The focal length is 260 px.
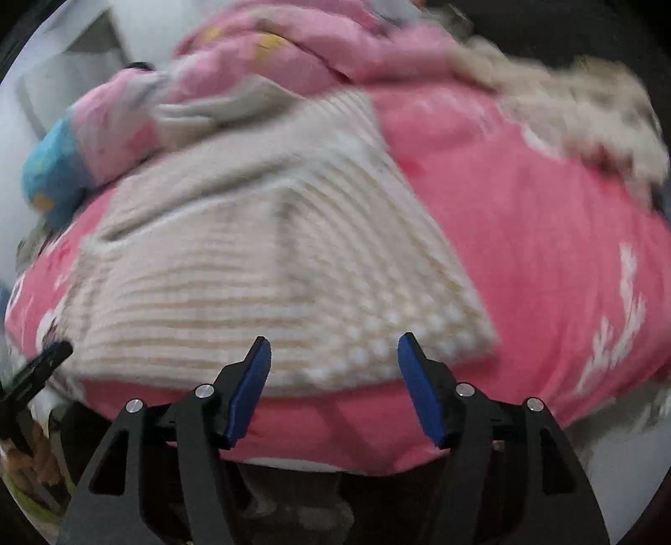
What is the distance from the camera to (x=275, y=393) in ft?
0.46

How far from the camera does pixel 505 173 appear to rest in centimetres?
20.9

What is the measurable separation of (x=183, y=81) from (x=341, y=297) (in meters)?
0.57

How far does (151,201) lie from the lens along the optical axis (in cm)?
26.0

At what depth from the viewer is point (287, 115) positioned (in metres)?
0.29

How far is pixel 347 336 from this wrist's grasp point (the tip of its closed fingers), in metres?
0.02

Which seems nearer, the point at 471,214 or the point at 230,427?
the point at 230,427

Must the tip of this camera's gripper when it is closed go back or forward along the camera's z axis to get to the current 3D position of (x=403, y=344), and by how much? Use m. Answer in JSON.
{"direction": "back", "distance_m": 0.022}

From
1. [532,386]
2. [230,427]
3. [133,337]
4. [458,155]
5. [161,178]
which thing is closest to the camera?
[230,427]

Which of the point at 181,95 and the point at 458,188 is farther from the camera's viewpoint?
the point at 181,95

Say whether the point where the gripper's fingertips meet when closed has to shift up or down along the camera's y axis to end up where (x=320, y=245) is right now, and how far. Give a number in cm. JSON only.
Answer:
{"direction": "up", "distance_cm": 5.9}

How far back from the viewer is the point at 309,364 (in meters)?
0.14

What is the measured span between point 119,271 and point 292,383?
0.747 feet

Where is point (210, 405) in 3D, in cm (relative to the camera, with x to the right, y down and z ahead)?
(-3.8, 4.0, 6.8)

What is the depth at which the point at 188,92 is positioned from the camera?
1.225 ft

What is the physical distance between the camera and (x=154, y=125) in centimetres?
40.1

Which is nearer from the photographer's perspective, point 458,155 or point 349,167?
point 349,167

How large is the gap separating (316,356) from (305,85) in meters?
0.51

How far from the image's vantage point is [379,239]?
174 millimetres

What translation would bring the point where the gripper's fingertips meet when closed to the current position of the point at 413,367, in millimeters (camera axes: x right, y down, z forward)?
(30, -1, -35)

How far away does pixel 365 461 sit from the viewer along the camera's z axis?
0.390 feet

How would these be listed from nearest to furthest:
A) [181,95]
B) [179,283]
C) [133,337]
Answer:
[133,337] → [179,283] → [181,95]

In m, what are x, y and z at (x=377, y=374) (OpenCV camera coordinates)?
(0.024, 0.051, 0.131)

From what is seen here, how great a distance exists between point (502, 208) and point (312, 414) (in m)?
0.21

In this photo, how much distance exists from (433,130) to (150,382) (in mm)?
396

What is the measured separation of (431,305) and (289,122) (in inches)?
10.81

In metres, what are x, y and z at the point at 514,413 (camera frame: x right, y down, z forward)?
(0.061, 0.046, 0.063)
